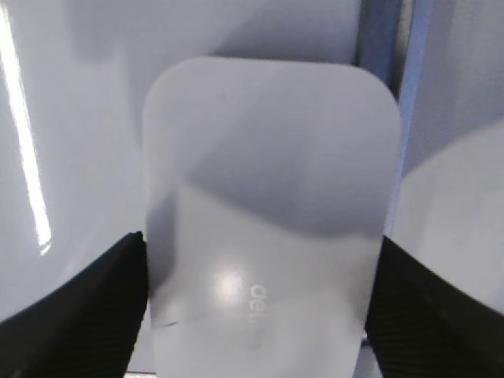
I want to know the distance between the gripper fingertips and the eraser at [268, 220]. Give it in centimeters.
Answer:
Approx. 2.7 centimeters
